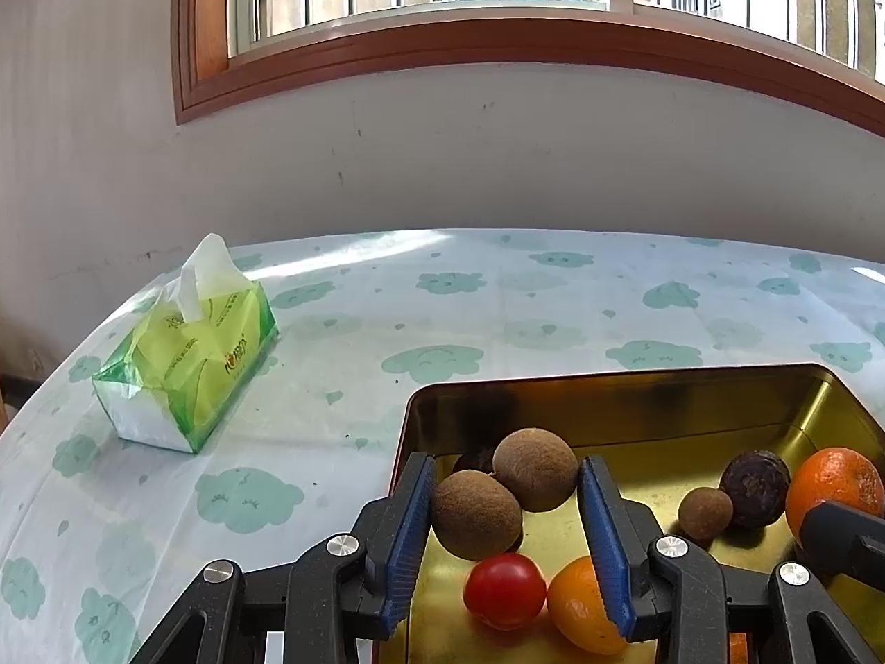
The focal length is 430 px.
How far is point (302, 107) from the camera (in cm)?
52.2
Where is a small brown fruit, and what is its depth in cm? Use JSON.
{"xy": [535, 464], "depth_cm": 11.4}
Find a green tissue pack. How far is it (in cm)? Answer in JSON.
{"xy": [169, 382], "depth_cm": 19.4}
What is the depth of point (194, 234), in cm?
63.6
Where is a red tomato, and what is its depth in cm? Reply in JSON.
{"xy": [504, 589], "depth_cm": 13.5}
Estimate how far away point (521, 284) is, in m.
0.39
